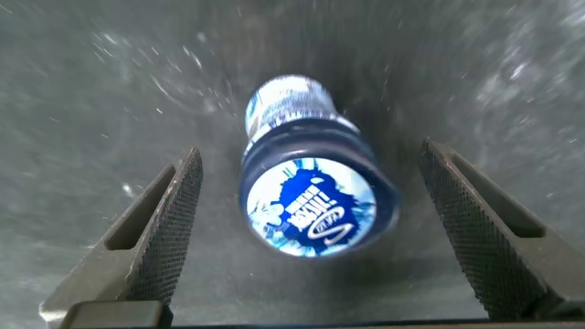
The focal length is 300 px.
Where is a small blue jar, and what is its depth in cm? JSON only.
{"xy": [320, 196], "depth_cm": 9.0}
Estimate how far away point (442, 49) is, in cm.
15.3
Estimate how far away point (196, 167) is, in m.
0.114
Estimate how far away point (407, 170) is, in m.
0.187
